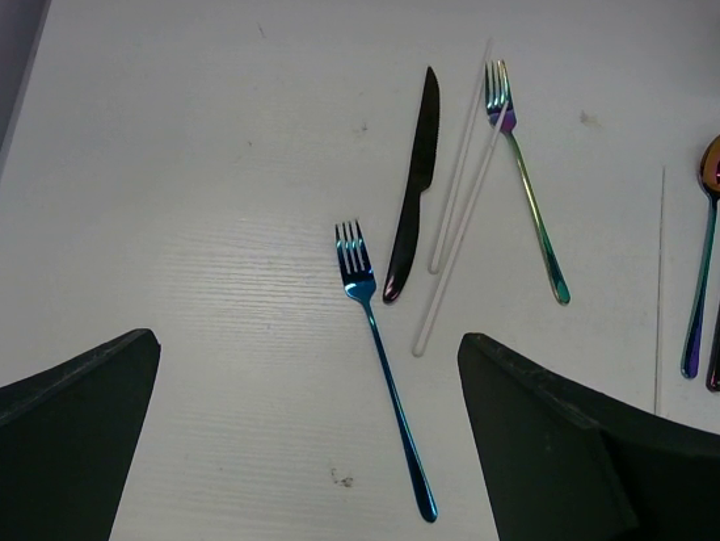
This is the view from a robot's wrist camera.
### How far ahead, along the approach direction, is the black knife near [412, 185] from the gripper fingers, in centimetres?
The along-axis distance from the fingertips to the black knife near [412, 185] works out to 23.6 centimetres.

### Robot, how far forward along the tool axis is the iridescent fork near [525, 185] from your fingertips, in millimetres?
Along the gripper's pointing direction, the iridescent fork near [525, 185] lies ahead of the fingertips by 241 millimetres.

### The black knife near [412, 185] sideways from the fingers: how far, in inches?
The left/right displacement of the black knife near [412, 185] relative to the tool tip is 2.8 inches right.

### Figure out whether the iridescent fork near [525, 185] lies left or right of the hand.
With respect to the fingers, the iridescent fork near [525, 185] is located on the right.

